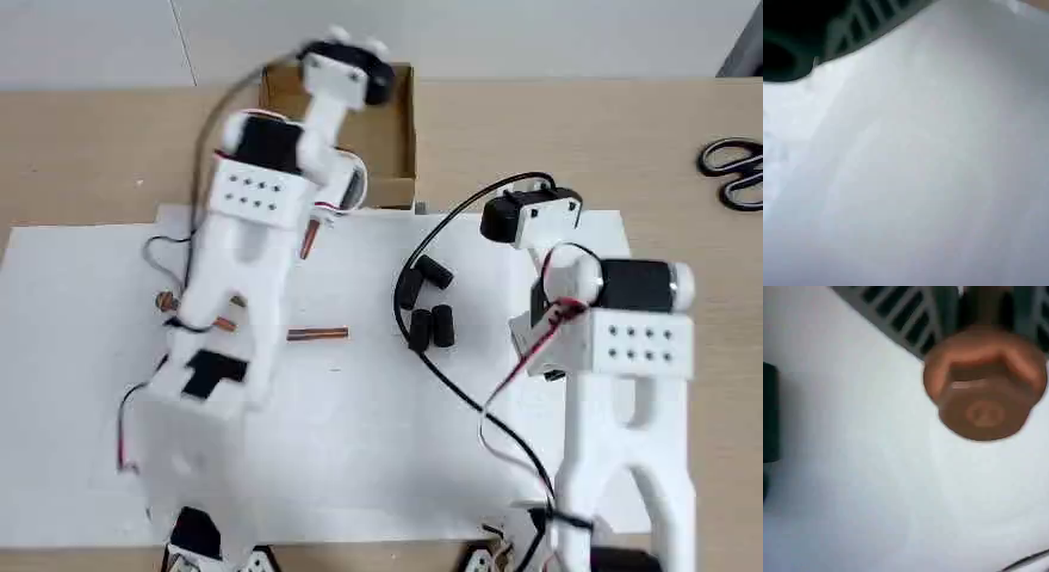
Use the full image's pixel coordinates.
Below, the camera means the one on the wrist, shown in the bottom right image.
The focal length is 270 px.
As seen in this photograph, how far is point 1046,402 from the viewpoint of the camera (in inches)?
8.62

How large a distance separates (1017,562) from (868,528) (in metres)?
0.139

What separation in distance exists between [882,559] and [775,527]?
10.1 centimetres

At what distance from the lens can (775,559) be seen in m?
0.254

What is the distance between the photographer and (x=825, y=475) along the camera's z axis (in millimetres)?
237

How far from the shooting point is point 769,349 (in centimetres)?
21.7

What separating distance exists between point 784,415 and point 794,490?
6.6 cm

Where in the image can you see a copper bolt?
(984, 387)

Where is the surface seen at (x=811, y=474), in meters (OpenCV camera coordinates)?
(-0.083, 0.040, 0.238)

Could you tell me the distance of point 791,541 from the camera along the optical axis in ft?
0.822

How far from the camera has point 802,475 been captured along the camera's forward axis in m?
0.238

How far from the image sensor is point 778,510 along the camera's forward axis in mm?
245

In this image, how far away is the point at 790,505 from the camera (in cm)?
24.3

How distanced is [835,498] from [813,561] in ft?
0.218

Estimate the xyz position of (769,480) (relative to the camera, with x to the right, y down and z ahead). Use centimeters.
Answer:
(-11.9, 4.5, 23.9)
